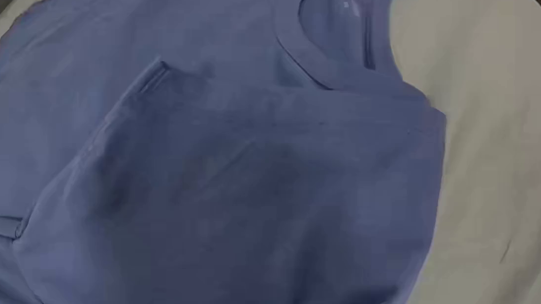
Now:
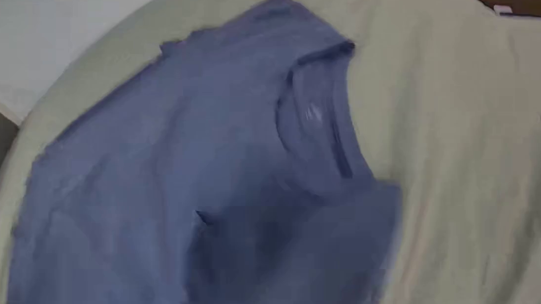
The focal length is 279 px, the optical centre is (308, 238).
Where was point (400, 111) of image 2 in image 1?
[446, 48]
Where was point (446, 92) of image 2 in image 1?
[496, 55]
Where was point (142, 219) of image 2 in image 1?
[99, 77]
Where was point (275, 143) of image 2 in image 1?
[293, 27]
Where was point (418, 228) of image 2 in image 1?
[445, 168]
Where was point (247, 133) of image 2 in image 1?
[261, 11]
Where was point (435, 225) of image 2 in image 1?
[464, 173]
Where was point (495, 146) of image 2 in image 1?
[536, 125]
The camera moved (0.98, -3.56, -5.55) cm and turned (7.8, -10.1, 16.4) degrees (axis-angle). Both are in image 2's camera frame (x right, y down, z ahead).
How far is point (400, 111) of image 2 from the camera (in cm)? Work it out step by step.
Same point in image 1: (446, 48)
Lens distortion: too large to triangulate
Depth ≈ 21.6 cm
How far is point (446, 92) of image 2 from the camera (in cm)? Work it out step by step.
Same point in image 1: (496, 55)
Lens distortion: too large to triangulate
Depth ≈ 21.2 cm
